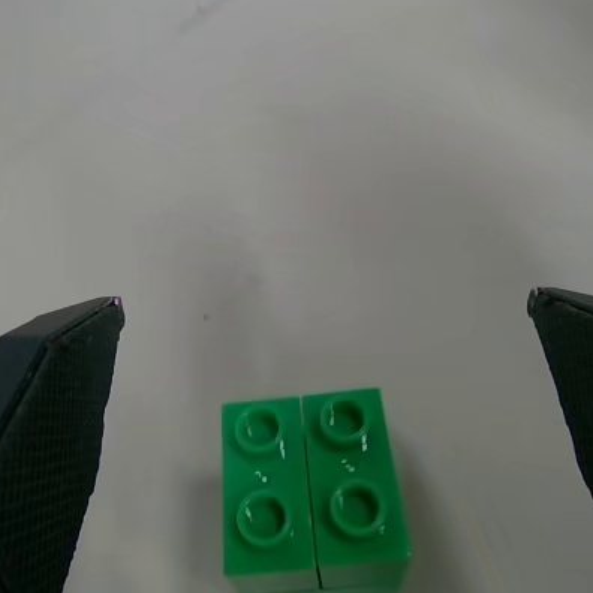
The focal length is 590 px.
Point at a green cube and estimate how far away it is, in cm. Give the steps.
Location: (267, 517)
Endpoints: (224, 501), (307, 493)
Size in the image = sqrt((307 - 224)^2 + (501 - 493)^2) = 83 px
Physical size: about 1.6 cm
Distance from the camera = focal length * physical size / size in the image = 590 * 1.6 / 83 = 11.4 cm
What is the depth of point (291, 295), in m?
0.176
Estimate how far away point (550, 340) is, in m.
0.096
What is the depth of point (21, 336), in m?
0.077
